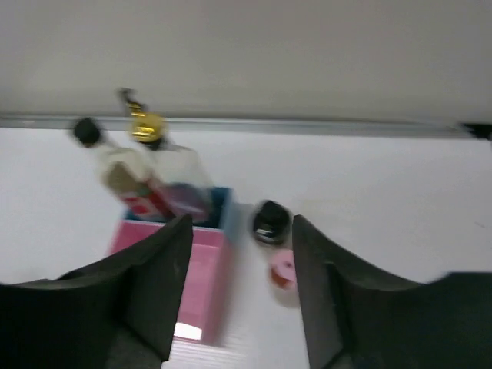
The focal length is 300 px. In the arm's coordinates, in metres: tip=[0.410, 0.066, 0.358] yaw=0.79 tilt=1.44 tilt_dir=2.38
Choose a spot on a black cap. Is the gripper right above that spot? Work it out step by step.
Black cap: pixel (86, 130)
Where the gripper would land: (285, 321)
Offset right in the picture ~ -0.192 m
Offset up in the picture ~ 0.159 m
Picture right, in the arm's axes = (cos(yaw), sin(yaw)) = (cos(0.79), sin(0.79)) = (0.704, 0.710)
Picture up, in the arm's axes = (-sin(yaw), cos(yaw)) = (-0.710, 0.704)
Move = offset right * picture right + offset up * picture up = -0.192 * (0.704, 0.710) + 0.159 * (-0.710, 0.704) = (-0.248, -0.024) m
Goal = tip + move = (0.410, 0.066) + (-0.248, -0.024) = (0.162, 0.042) m
Distance to move = sqrt((-0.248)**2 + (-0.024)**2) = 0.249 m
Lined up (within 0.02 m)? 0.249 >= 0.02, so no
